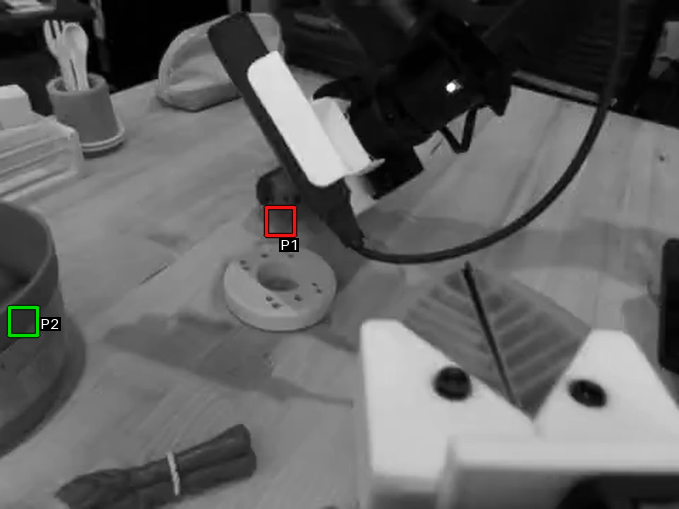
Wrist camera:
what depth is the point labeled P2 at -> 257 millimetres.
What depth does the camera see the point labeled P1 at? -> 501 millimetres.
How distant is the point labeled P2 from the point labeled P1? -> 272 millimetres.
